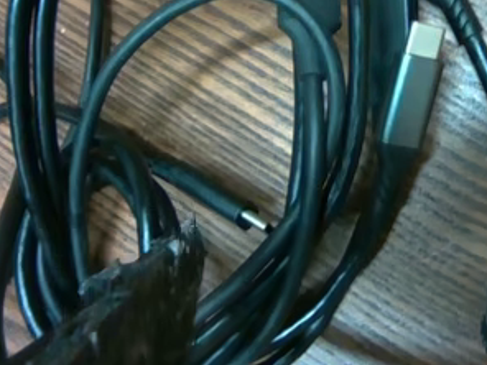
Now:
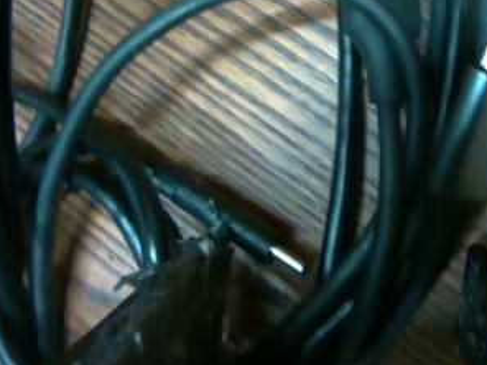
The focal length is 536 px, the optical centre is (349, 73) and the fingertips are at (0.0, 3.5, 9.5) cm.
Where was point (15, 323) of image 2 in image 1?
[64, 291]
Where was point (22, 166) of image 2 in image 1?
[62, 166]
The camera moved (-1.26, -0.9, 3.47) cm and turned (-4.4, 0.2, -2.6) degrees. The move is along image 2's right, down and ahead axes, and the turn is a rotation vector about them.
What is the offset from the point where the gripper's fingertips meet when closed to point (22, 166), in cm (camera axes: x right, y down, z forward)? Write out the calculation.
In image 1: (62, 166)
Lens distortion: small
Without the rotation = (62, 166) rotated by (4.4, -0.2, 2.6) degrees = (59, 111)
Shift in y = 111 - 166 = -55 px
Pixels from centre = 111 - 73 = 38 px
Depth = (focal length * move down - pixels from centre * move ahead) / shift = (536 * (-0.9) - 38 * 3.47) / (-55) = (-482.4 - 131.86) / (-55) = -614.26 / (-55) = 11.2 cm
Right of the camera = (x - centre x) * depth / focal length = (22 - 349) * 11.2 / 536 = -6.8 cm
Down from the camera = (y - centre y) * depth / focal length = (166 - 73) * 11.2 / 536 = 1.9 cm
From the fingertips = (right, down, depth) - fingertips = (-6.8, 1.9, 11.2) - (0.0, 3.5, 9.5) = (-6.8, -1.6, 1.7) cm
Between the fingers? no
